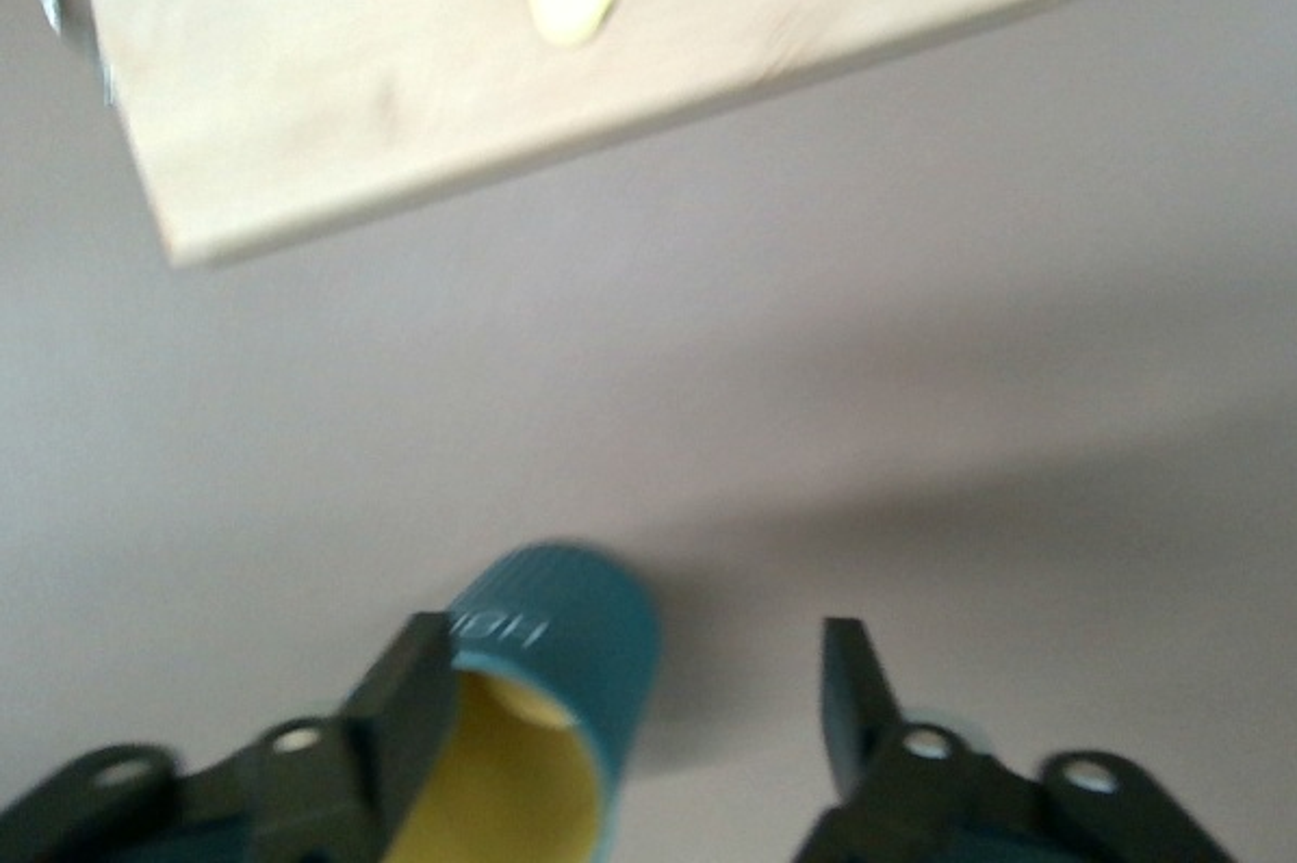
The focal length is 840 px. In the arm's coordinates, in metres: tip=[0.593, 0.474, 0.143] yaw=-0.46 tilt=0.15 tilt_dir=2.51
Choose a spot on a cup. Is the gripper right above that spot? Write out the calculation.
Cup: at (556, 625)
Spot straight below the gripper: (722, 476)
Offset right in the picture: about -0.042 m
Offset up in the picture: about -0.030 m
Picture right, in the arm's axes = (cos(yaw), sin(yaw)) = (cos(-0.46), sin(-0.46)) = (0.896, -0.444)
Picture up, in the arm's axes = (-sin(yaw), cos(yaw)) = (0.444, 0.896)
Move = offset right * picture right + offset up * picture up = -0.042 * (0.896, -0.444) + (-0.030) * (0.444, 0.896) = (-0.051, -0.008) m
New position = tip + move = (0.593, 0.474) + (-0.051, -0.008) = (0.542, 0.466) m
Distance to move = sqrt((-0.051)^2 + (-0.008)^2) = 0.052 m
Lined up (within 0.02 m)? 0.052 >= 0.02, so no
